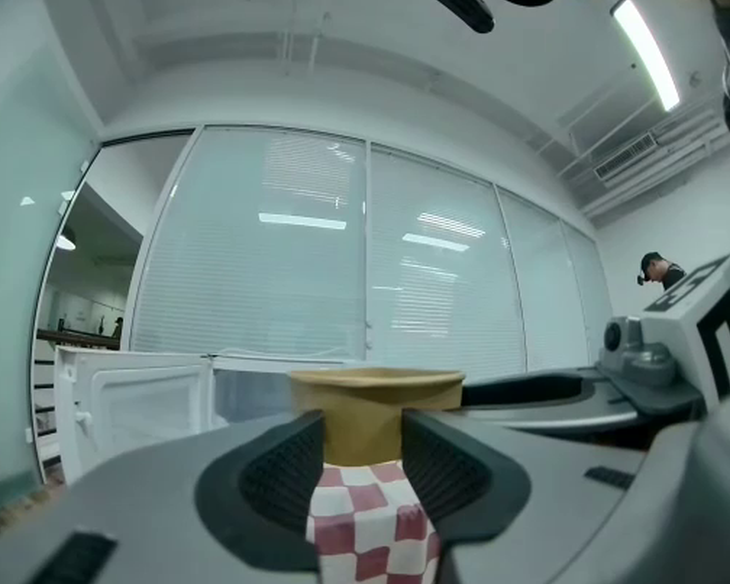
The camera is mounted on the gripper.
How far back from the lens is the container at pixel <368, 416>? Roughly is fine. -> The camera sees the container at pixel <368, 416> at a depth of 11 centimeters.
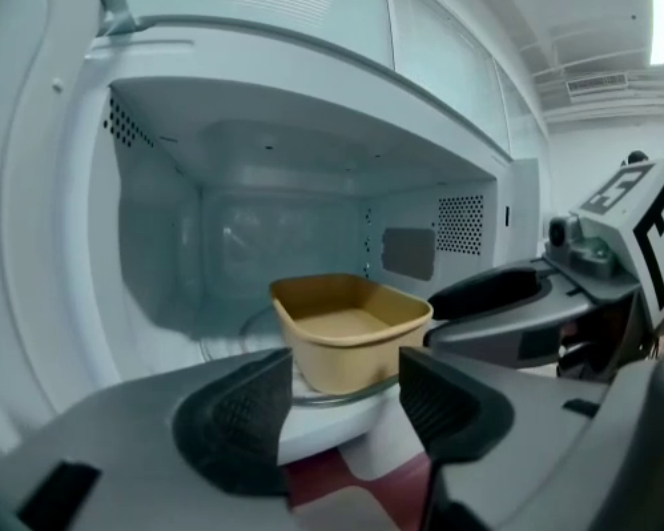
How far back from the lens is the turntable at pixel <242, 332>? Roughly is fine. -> The camera sees the turntable at pixel <242, 332> at a depth of 21 centimeters.
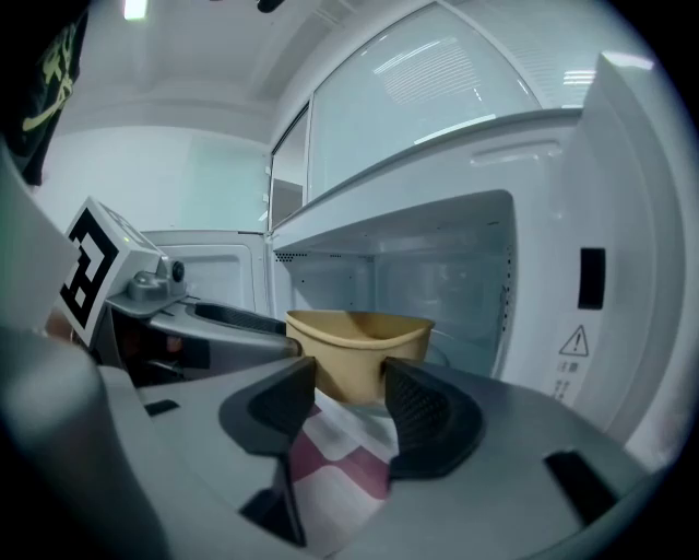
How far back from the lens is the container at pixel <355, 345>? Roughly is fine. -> The camera sees the container at pixel <355, 345> at a depth of 9 centimeters.
